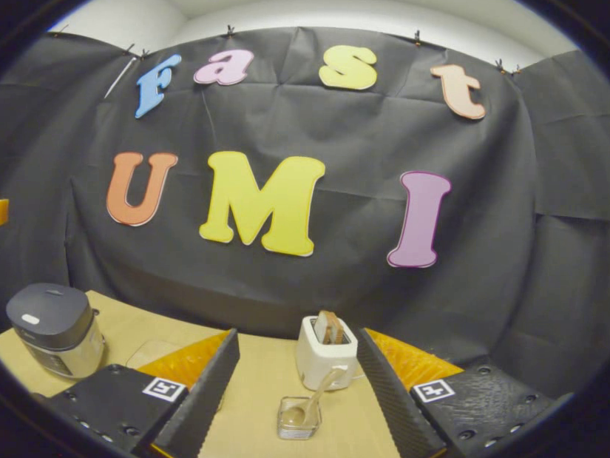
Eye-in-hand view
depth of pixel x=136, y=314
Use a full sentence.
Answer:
The distance between the lens and pixel x=136, y=314 is 70.0 cm.
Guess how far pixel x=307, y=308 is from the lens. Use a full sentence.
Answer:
The distance from the camera to pixel x=307, y=308 is 72.2 cm.
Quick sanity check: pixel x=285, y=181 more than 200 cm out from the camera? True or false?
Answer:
false
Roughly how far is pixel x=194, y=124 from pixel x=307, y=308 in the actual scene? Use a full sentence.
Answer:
A string stretched from pixel x=194, y=124 to pixel x=307, y=308 would measure 81.9 cm.
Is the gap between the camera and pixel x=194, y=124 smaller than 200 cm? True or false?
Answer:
true
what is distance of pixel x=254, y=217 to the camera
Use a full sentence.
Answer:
The estimated depth of pixel x=254, y=217 from the camera is 71.9 cm.
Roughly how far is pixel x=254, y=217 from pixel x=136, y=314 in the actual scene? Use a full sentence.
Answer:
Between pixel x=254, y=217 and pixel x=136, y=314, the distance is 62.8 cm.
